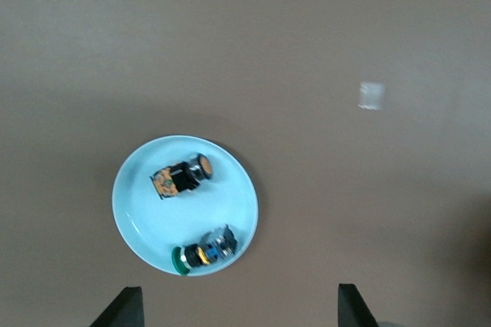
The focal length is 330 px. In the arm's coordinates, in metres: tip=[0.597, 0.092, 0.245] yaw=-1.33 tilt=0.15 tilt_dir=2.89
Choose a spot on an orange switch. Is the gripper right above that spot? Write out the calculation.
Orange switch: at (181, 176)
Going straight down, the gripper lands at: (269, 171)
Error right in the picture ≈ -0.104 m
Error up in the picture ≈ 0.002 m
Picture right, in the arm's axes = (cos(yaw), sin(yaw)) = (cos(-1.33), sin(-1.33)) = (0.238, -0.971)
Picture up, in the arm's axes = (-sin(yaw), cos(yaw)) = (0.971, 0.238)
Move = error right × picture right + error up × picture up = -0.104 × (0.238, -0.971) + 0.002 × (0.971, 0.238) = (-0.023, 0.101) m
Goal = tip + move = (0.597, 0.092) + (-0.023, 0.101) = (0.574, 0.193) m
Length of the move = √((-0.023)² + 0.101²) = 0.104 m
Lined up (within 0.02 m)? 0.104 ≥ 0.02, so no
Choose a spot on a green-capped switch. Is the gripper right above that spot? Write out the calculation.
Green-capped switch: at (205, 253)
Going straight down, the gripper lands at: (269, 171)
Error right in the picture ≈ -0.079 m
Error up in the picture ≈ -0.094 m
Picture right, in the arm's axes = (cos(yaw), sin(yaw)) = (cos(-1.33), sin(-1.33)) = (0.238, -0.971)
Picture up, in the arm's axes = (-sin(yaw), cos(yaw)) = (0.971, 0.238)
Move = error right × picture right + error up × picture up = -0.079 × (0.238, -0.971) + (-0.094) × (0.971, 0.238) = (-0.110, 0.054) m
Goal = tip + move = (0.597, 0.092) + (-0.110, 0.054) = (0.487, 0.146) m
Length of the move = √((-0.110)² + 0.054²) = 0.123 m
Lined up (within 0.02 m)? 0.123 ≥ 0.02, so no
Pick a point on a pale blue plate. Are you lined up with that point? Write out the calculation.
Pale blue plate: at (140, 214)
Going straight down, the gripper lands at: (269, 171)
Error right in the picture ≈ -0.172 m
Error up in the picture ≈ -0.056 m
Picture right, in the arm's axes = (cos(yaw), sin(yaw)) = (cos(-1.33), sin(-1.33)) = (0.238, -0.971)
Picture up, in the arm's axes = (-sin(yaw), cos(yaw)) = (0.971, 0.238)
Move = error right × picture right + error up × picture up = -0.172 × (0.238, -0.971) + (-0.056) × (0.971, 0.238) = (-0.095, 0.154) m
Goal = tip + move = (0.597, 0.092) + (-0.095, 0.154) = (0.502, 0.246) m
Length of the move = √((-0.095)² + 0.154²) = 0.181 m
Lined up (within 0.02 m)? 0.181 ≥ 0.02, so no
